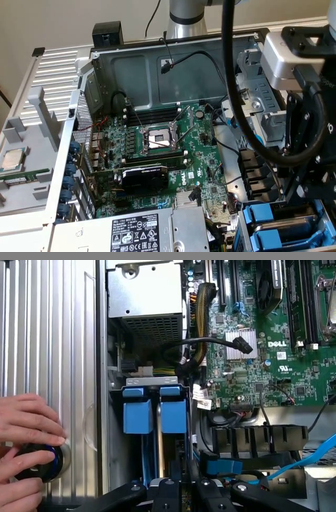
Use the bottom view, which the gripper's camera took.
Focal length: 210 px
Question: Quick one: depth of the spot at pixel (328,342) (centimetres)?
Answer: approx. 30.5 cm

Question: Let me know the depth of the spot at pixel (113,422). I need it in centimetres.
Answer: approx. 18.2 cm

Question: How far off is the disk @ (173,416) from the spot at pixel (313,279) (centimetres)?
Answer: approx. 32.2 cm

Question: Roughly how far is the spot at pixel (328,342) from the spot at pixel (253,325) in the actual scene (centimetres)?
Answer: approx. 11.3 cm

